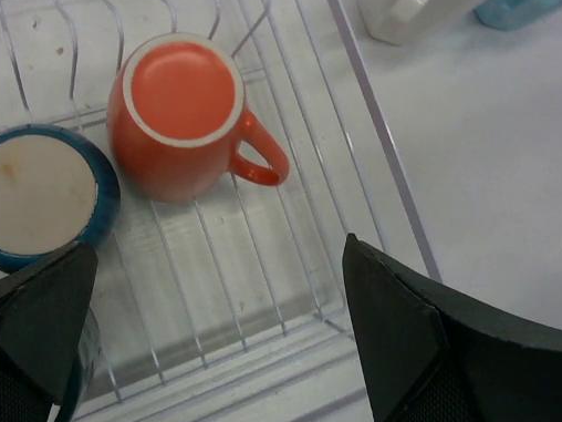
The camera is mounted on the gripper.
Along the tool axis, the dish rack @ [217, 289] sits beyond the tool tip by 0.084 m.
